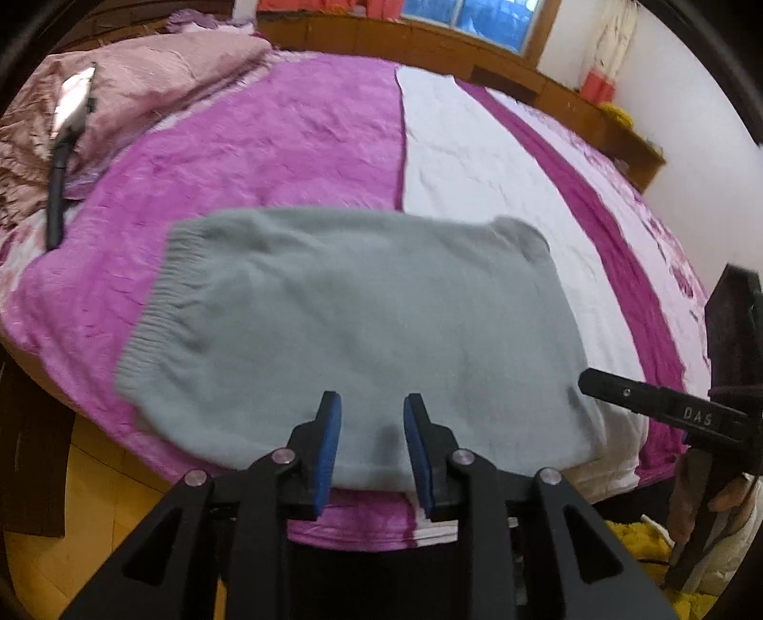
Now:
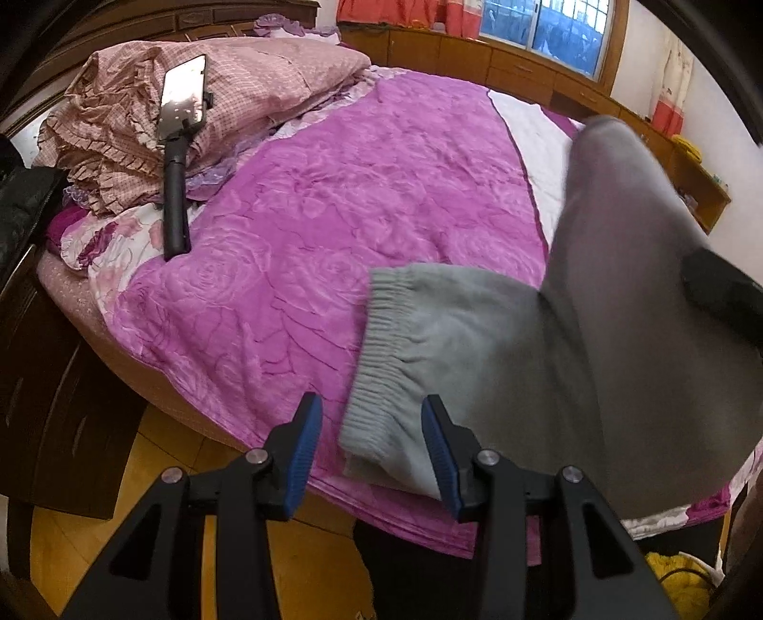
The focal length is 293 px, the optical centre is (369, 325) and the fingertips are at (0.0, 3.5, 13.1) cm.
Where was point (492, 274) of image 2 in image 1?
[301, 214]
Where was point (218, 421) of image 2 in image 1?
[69, 391]
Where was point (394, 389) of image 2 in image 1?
[164, 336]
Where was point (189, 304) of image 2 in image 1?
[48, 289]
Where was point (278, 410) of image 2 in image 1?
[94, 369]
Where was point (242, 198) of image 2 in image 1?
[106, 190]
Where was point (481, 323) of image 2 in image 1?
[274, 264]
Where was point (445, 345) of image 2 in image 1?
[223, 288]
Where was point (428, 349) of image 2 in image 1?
[205, 293]
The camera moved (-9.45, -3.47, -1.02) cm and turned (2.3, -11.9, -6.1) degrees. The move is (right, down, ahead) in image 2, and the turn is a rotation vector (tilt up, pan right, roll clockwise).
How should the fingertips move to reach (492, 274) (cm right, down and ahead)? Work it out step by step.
In image 1: (301, 214)
Lens distortion: too large to triangulate
Estimated depth ≈ 20.4 cm
Right of the camera ≈ 9.2 cm
Down from the camera ≈ -3.8 cm
From the fingertips = (right, down, depth) - fingertips = (9.2, -3.8, 20.4) - (0.0, 3.5, 13.1) = (9.2, -7.3, 7.3) cm
Would the fingertips close on that exact spot? no
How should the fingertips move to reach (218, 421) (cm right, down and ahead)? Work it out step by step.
In image 1: (69, 391)
Lens distortion: large, but it has little effect on this depth
Without the rotation = (69, 391) rotated by (-2.3, 11.9, 6.1) degrees = (167, 367)
Parallax in y = 367 - 421 = -54 px
Pixels from centre = 367 - 325 = 42 px
Depth = (focal length · move down - pixels from centre · move ahead) / parallax = (293 · (-3.47) - 42 · (-1.02)) / (-54) = (-1016.71 - (-42.84)) / (-54) = -973.87 / (-54) = 18.0 cm
Right of the camera ≈ -10.7 cm
Down from the camera ≈ 6.9 cm
From the fingertips = (right, down, depth) - fingertips = (-10.7, 6.9, 18.0) - (0.0, 3.5, 13.1) = (-10.7, 3.4, 4.9) cm
Would the fingertips close on that exact spot? no
